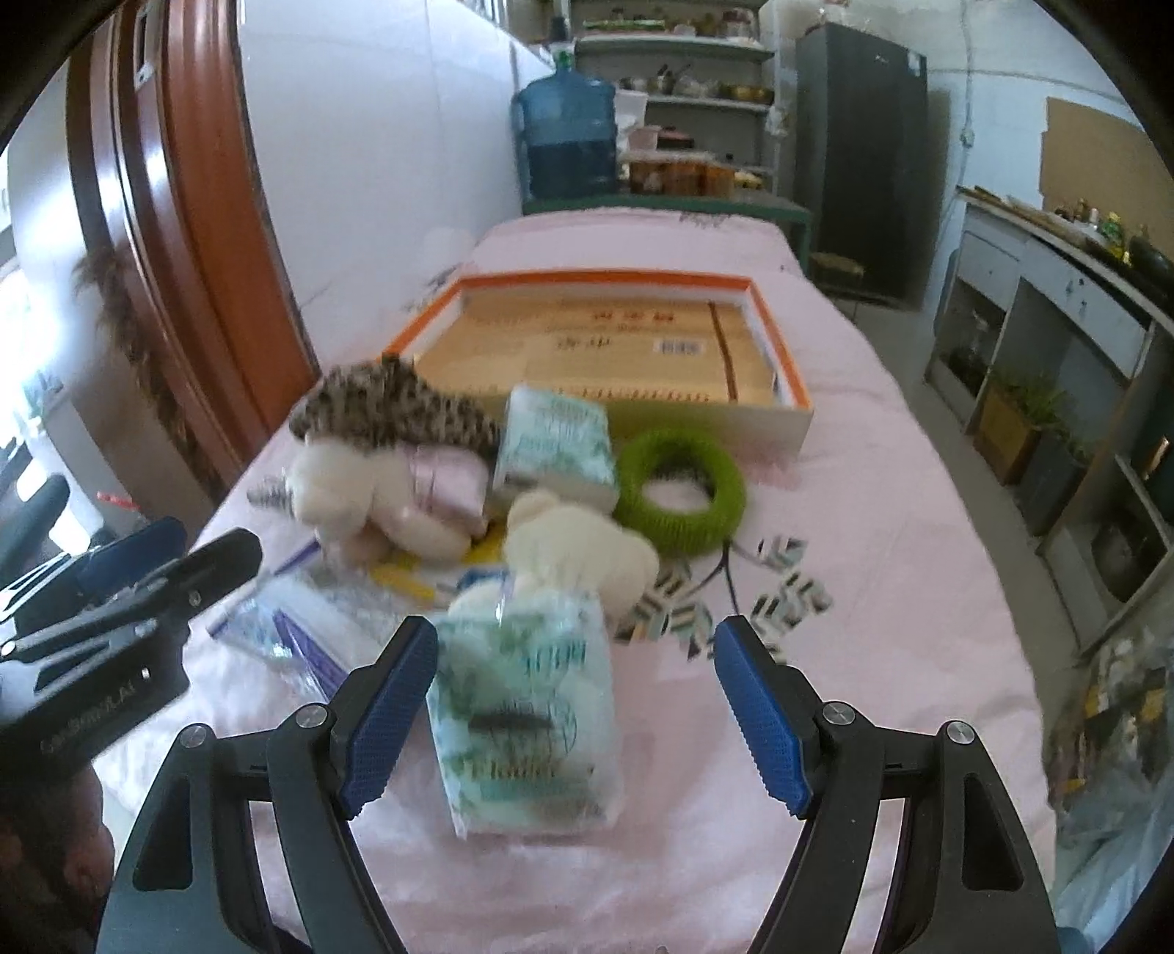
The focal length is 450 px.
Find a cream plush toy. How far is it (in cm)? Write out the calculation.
Pixel: (580, 551)
Edge pixels: (507, 532), (647, 588)
Size in the image = sqrt((647 - 507)^2 + (588 - 532)^2) = 151 px
Actual size: about 5.9 cm
Distance from the camera = focal length * actual size / size in the image = 450 * 5.9 / 151 = 17.6 cm
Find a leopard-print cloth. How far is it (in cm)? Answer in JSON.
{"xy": [389, 412], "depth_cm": 18.3}
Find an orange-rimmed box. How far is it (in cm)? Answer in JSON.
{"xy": [793, 412], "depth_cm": 23.0}
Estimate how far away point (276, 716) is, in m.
0.150
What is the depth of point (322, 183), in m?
0.326
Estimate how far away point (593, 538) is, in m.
0.168
